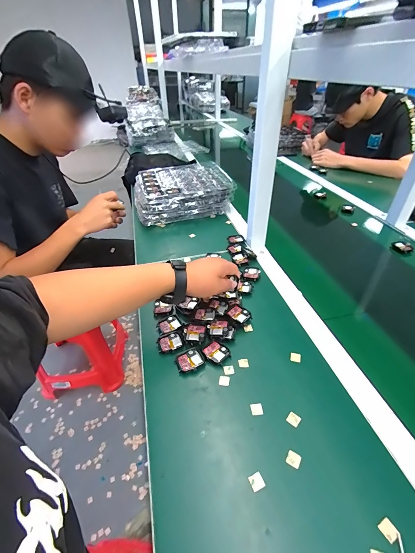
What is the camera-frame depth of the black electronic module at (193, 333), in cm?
47.9
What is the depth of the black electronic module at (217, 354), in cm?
45.4
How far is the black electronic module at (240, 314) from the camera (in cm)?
51.1
